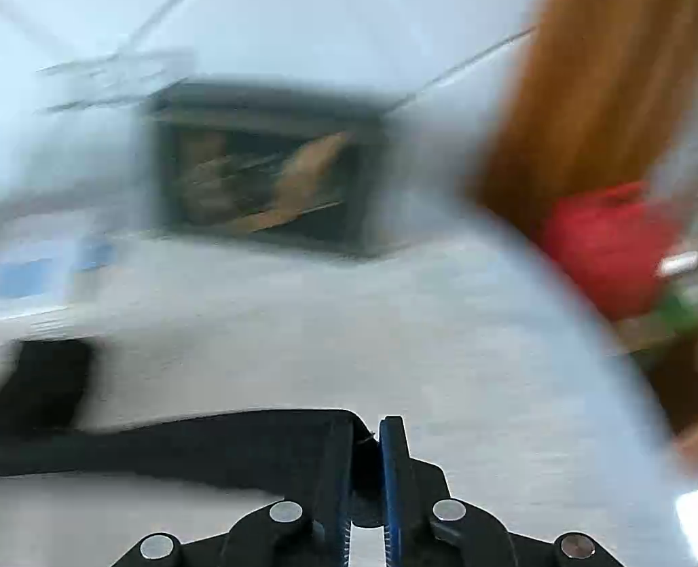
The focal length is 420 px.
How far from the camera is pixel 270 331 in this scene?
0.43m

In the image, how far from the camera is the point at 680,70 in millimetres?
622

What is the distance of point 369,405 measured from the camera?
38.6cm

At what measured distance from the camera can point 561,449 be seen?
0.38 metres

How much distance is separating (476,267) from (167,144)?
43.6 cm

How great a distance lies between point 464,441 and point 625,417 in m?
0.23

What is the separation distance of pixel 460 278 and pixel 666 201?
2.570 ft

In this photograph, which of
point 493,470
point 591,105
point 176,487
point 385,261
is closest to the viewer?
point 176,487

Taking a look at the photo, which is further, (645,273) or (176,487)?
(645,273)

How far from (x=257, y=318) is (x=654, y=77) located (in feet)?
2.99

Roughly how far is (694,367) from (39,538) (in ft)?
5.19

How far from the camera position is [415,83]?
73.1 cm

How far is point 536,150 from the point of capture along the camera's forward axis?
2.530 feet

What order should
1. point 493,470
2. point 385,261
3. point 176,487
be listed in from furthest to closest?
1. point 385,261
2. point 493,470
3. point 176,487

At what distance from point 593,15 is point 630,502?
31.86 inches

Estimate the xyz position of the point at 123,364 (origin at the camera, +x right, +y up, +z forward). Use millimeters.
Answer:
(-226, -77, 369)

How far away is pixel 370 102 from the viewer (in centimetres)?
45.8

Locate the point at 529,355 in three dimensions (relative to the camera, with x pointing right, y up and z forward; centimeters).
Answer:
(21.8, -8.5, 46.7)

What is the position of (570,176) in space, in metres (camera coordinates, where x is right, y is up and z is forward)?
(0.476, 0.242, 0.798)

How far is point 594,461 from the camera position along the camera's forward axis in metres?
0.37

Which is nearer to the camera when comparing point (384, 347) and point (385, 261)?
point (384, 347)

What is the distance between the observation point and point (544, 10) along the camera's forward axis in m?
0.59

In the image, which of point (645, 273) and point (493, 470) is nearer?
point (493, 470)
